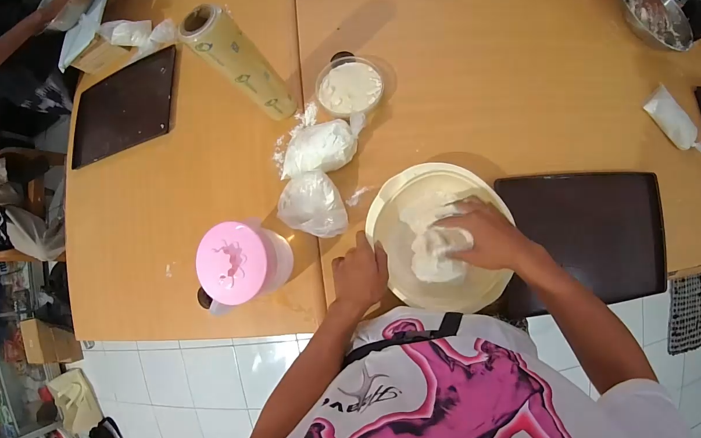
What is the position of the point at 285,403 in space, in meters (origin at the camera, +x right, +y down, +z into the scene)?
(-0.078, 0.214, 0.375)

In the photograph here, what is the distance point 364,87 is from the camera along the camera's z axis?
606mm

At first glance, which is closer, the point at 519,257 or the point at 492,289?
the point at 519,257

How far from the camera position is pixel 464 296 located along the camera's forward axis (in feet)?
1.774

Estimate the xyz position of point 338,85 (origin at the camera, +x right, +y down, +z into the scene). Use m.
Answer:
(-0.023, -0.243, 0.618)

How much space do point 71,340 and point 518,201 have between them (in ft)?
7.379

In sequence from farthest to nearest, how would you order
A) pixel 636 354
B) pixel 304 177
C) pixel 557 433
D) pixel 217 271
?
pixel 304 177, pixel 217 271, pixel 636 354, pixel 557 433

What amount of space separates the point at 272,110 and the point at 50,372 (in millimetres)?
2131

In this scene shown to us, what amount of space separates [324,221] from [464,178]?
227mm

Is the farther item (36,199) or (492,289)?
(36,199)

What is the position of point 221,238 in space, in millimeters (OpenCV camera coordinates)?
(-186, 25, 489)

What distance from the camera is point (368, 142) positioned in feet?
2.066

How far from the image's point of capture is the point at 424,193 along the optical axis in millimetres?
576

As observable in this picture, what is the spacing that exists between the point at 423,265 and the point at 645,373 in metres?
0.357

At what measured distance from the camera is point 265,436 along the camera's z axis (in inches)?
13.71

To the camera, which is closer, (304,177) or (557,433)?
(557,433)

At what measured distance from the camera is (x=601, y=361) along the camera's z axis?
0.307 meters

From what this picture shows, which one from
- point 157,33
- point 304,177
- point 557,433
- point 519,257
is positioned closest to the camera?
point 557,433

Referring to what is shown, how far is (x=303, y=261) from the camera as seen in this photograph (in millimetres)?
632

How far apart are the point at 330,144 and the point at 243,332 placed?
38.2 cm

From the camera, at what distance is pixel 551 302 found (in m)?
0.367

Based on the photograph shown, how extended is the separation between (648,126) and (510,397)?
0.648 metres

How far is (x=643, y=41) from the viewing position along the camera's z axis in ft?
1.823
